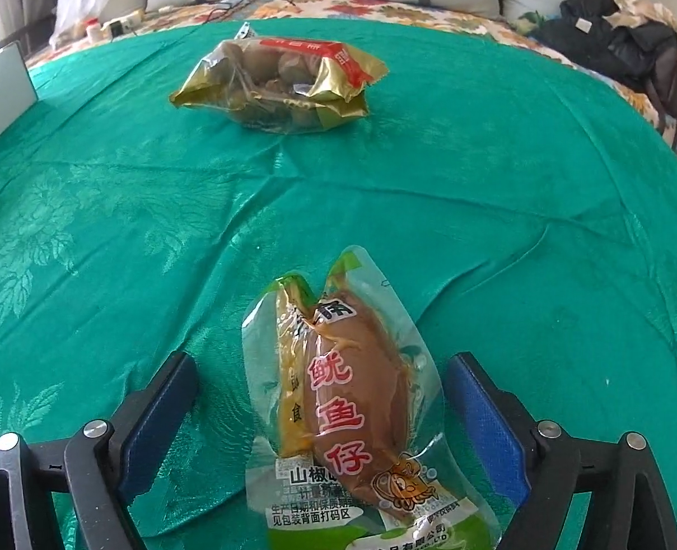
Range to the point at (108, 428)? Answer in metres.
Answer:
0.064 metres.
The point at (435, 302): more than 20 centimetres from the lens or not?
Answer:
Nope.
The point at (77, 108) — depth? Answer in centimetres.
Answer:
25.2 centimetres.
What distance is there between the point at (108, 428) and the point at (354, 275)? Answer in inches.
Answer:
3.5 inches.
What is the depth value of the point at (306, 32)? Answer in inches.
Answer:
13.9 inches.
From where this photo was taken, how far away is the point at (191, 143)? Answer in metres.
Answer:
0.199 metres.
